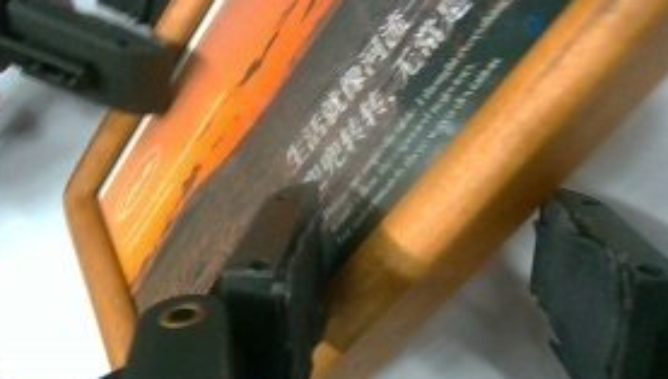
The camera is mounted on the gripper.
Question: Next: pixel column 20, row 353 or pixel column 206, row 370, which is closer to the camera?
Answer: Pixel column 206, row 370

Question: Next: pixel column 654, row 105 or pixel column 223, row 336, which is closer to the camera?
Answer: Pixel column 223, row 336

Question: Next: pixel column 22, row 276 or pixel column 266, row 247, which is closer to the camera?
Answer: Pixel column 266, row 247

